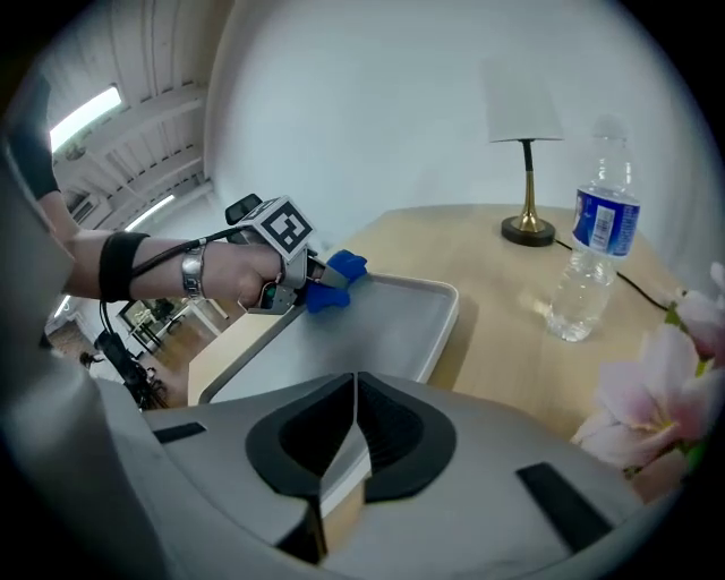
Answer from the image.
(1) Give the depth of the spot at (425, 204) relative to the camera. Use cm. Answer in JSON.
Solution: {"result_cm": 67.9}
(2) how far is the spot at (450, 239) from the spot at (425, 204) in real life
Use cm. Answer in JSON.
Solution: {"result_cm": 38.0}
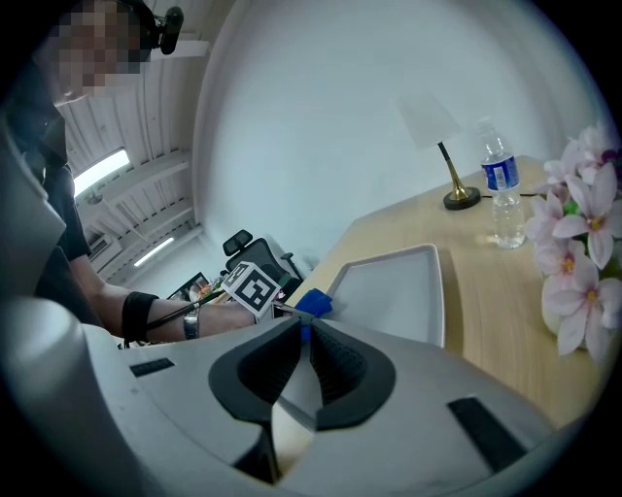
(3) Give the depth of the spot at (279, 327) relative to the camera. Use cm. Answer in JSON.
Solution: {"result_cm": 8.6}
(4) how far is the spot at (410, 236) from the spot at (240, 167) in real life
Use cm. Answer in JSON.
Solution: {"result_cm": 158.7}
